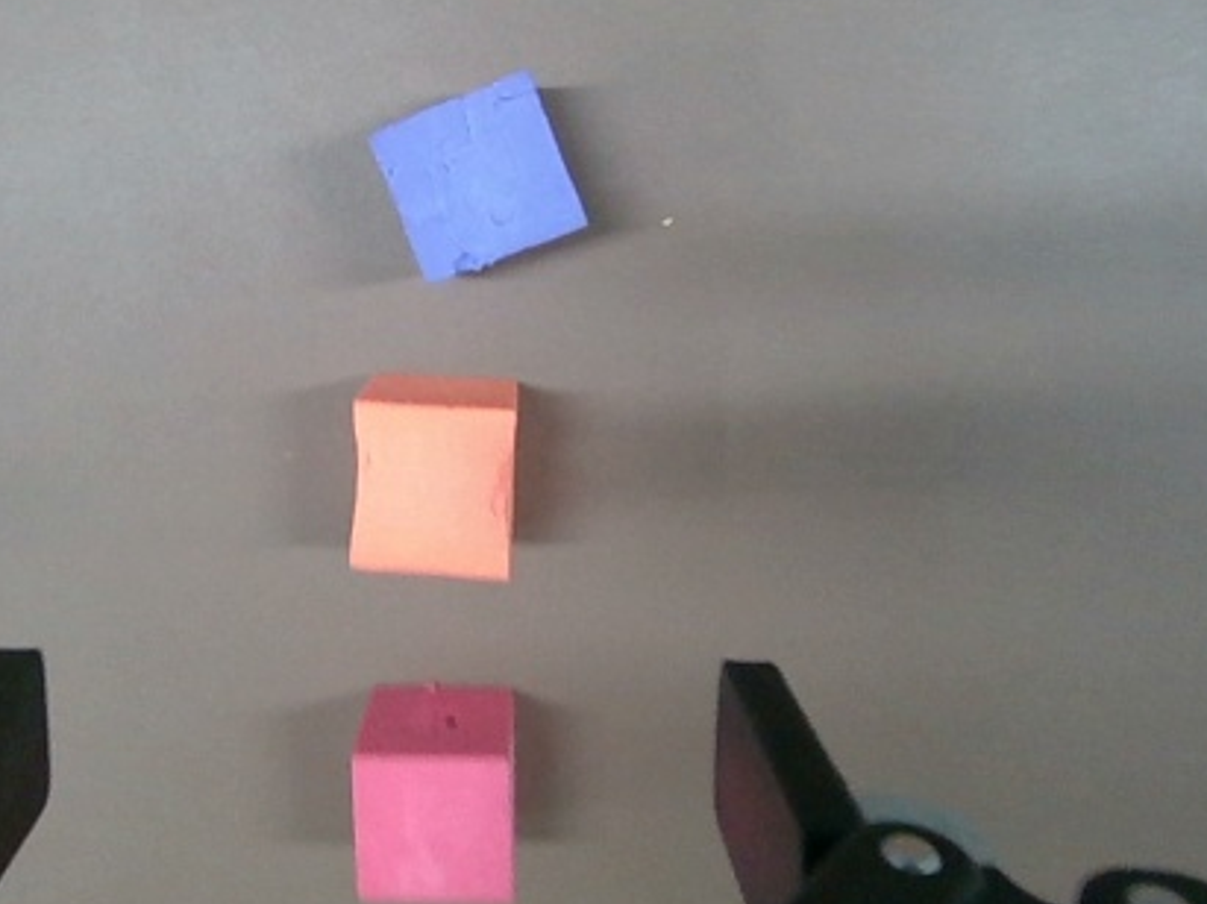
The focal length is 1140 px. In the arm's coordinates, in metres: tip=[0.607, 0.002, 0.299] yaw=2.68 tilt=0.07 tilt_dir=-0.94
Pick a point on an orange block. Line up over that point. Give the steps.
Orange block: pixel (433, 479)
Spot straight below the gripper: (471, 429)
Offset right in the image: about -0.013 m
Offset up in the image: about -0.018 m
Image right, in the arm's axes = (cos(yaw), sin(yaw)) = (cos(2.68), sin(2.68)) = (-0.895, 0.445)
Image up, in the arm's axes = (-sin(yaw), cos(yaw)) = (-0.445, -0.895)
Move = offset right * image right + offset up * image up = -0.013 * (-0.895, 0.445) + (-0.018) * (-0.445, -0.895) = (0.020, 0.010) m
New position = tip + move = (0.607, 0.002) + (0.020, 0.010) = (0.627, 0.012) m
Length of the move = sqrt(0.020^2 + 0.010^2) = 0.022 m
Already lined up (within 0.02 m)? 0.022 >= 0.02, so no
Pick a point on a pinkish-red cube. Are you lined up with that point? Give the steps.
Pinkish-red cube: pixel (433, 793)
Spot straight below the gripper: (471, 429)
Offset right in the image: about -0.017 m
Offset up in the image: about -0.139 m
Image right, in the arm's axes = (cos(yaw), sin(yaw)) = (cos(2.68), sin(2.68)) = (-0.895, 0.445)
Image up, in the arm's axes = (-sin(yaw), cos(yaw)) = (-0.445, -0.895)
Move = offset right * image right + offset up * image up = -0.017 * (-0.895, 0.445) + (-0.139) * (-0.445, -0.895) = (0.077, 0.117) m
New position = tip + move = (0.607, 0.002) + (0.077, 0.117) = (0.684, 0.119) m
Length of the move = sqrt(0.077^2 + 0.117^2) = 0.140 m
Lined up (within 0.02 m)? 0.140 >= 0.02, so no
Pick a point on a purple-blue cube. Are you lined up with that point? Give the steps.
Purple-blue cube: pixel (483, 174)
Spot straight below the gripper: (471, 429)
Offset right in the image: about 0.006 m
Offset up in the image: about 0.091 m
Image right, in the arm's axes = (cos(yaw), sin(yaw)) = (cos(2.68), sin(2.68)) = (-0.895, 0.445)
Image up, in the arm's axes = (-sin(yaw), cos(yaw)) = (-0.445, -0.895)
Move = offset right * image right + offset up * image up = 0.006 * (-0.895, 0.445) + 0.091 * (-0.445, -0.895) = (-0.046, -0.079) m
New position = tip + move = (0.607, 0.002) + (-0.046, -0.079) = (0.561, -0.077) m
Length of the move = sqrt((-0.046)^2 + (-0.079)^2) = 0.091 m
Lined up (within 0.02 m)? 0.091 >= 0.02, so no
